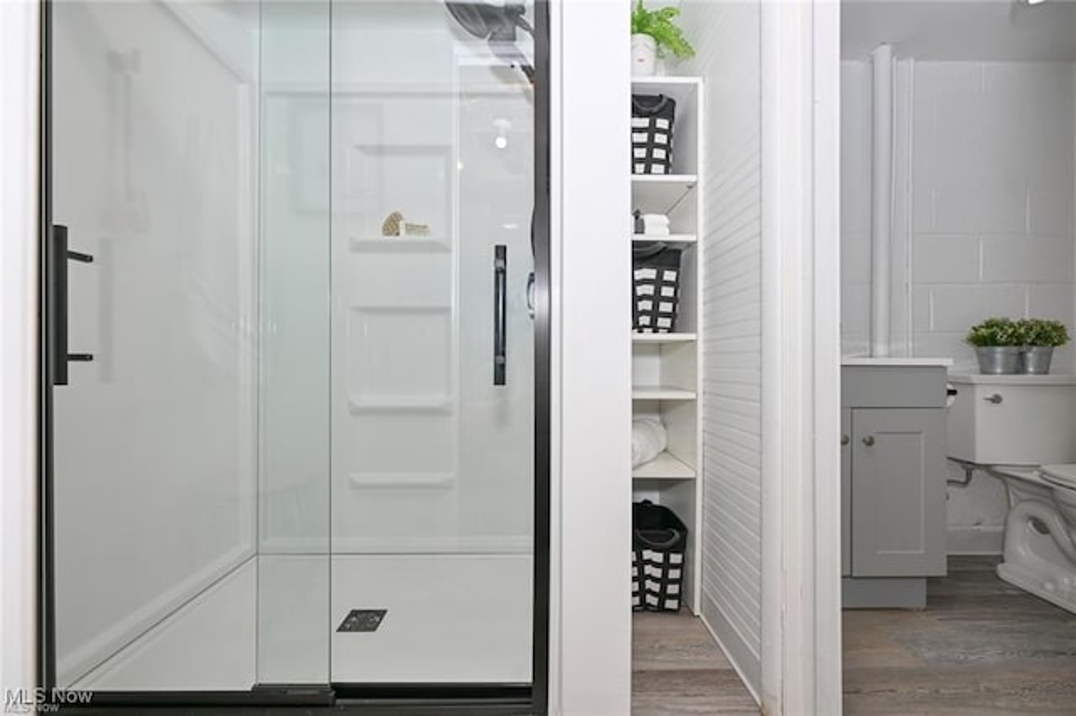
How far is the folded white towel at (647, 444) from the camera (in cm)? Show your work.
Opposite edges: (641, 414), (640, 466)
Real span ≈ 18.6 cm
Span in pixels = √((641 - 640)² + (466 - 414)²) = 52 px
Focal length ≈ 620 px
Distance from the camera = focal length · real span / span in pixels = 620 · 18.6 / 52 = 221.8 cm
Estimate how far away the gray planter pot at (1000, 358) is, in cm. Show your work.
Opposite edges: (976, 360), (1020, 360)
Real span ≈ 17.3 cm
Span in pixels = 1020 - 976 = 44 px
Distance from the camera = focal length · real span / span in pixels = 620 · 17.3 / 44 = 243.8 cm
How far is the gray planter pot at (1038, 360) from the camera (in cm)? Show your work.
Opposite edges: (1021, 358), (1052, 358)
Real span ≈ 12.1 cm
Span in pixels = 1052 - 1021 = 31 px
Distance from the camera = focal length · real span / span in pixels = 620 · 12.1 / 31 = 242.0 cm
